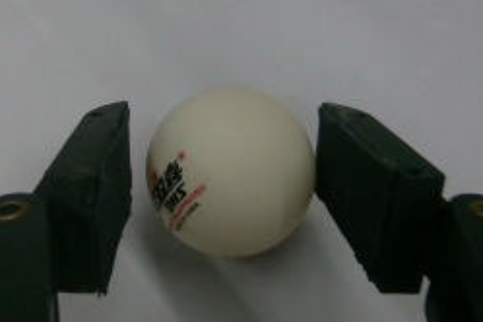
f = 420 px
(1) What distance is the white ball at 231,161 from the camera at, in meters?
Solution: That's 0.076 m.
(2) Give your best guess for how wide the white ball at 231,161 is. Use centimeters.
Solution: roughly 3.3 cm
